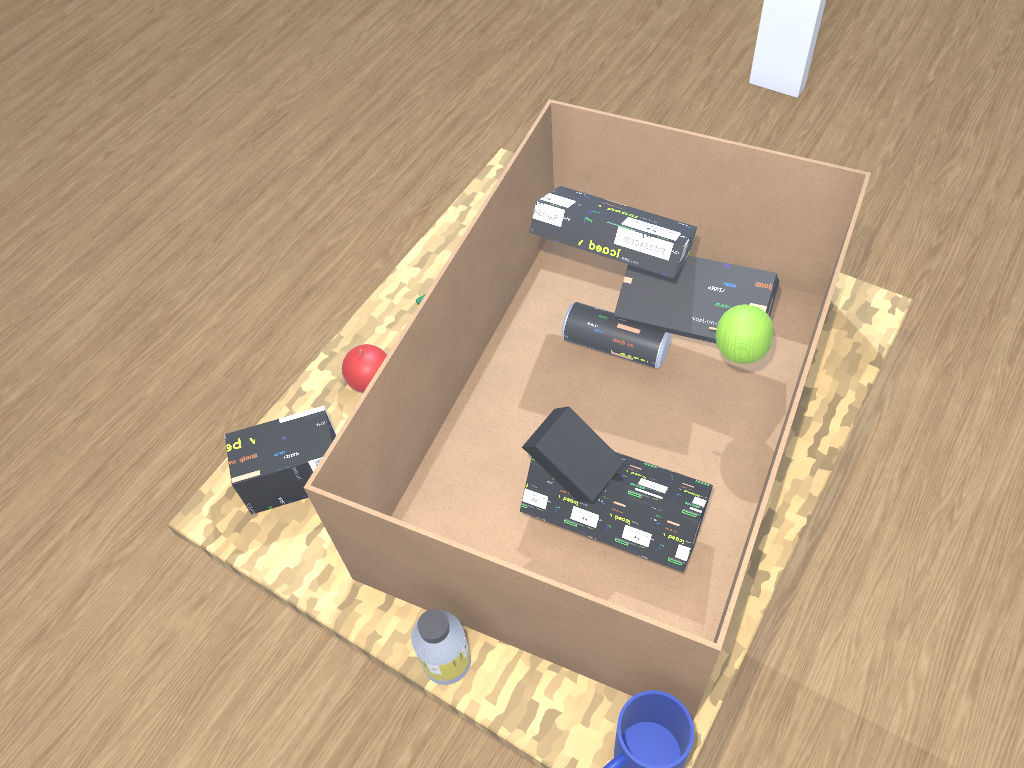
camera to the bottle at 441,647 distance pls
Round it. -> about 88 centimetres
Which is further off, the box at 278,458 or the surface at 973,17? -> the surface at 973,17
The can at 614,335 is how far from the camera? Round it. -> about 113 centimetres
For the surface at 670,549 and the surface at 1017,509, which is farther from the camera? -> the surface at 1017,509
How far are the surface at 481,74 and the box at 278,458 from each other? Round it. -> about 232 centimetres
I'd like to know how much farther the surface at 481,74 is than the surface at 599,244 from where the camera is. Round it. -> about 203 centimetres
